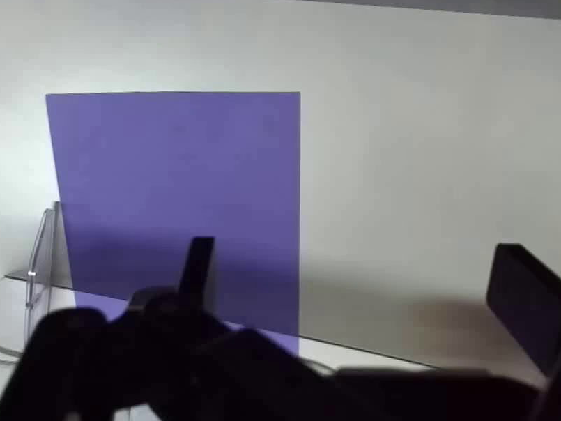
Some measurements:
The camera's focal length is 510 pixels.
the purple mat located at <180, 157> range from camera (centimetres)	53.2
the surface at <304, 420>-the pale table located at <509, 121> closer to camera	surface at <304, 420>
the surface at <256, 405> distance from viewpoint (centimetres)	8.2
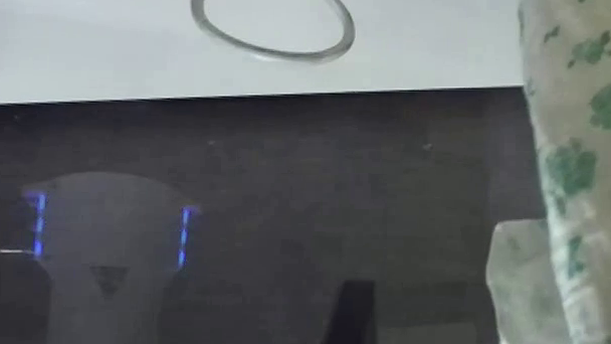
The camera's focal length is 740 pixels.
the surface at <0, 155> range from camera (centimetres)	70.6
the surface at <467, 322>-the surface at <560, 177> closer to camera	surface at <560, 177>
the surface at <595, 95> distance from viewpoint (centimetres)	20.4
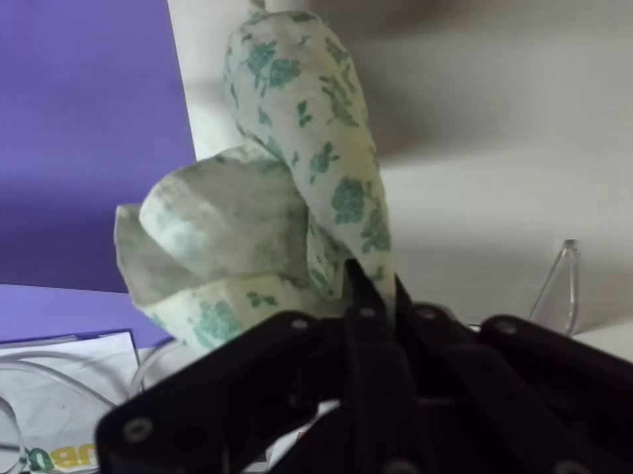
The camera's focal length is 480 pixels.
the towel located at <314, 118> range from camera (centimetres)	16.5
the surface at <491, 390>-the surface at <76, 45> closer to camera	surface at <491, 390>
the surface at <494, 121> distance from viewpoint (centimetres)	40.2
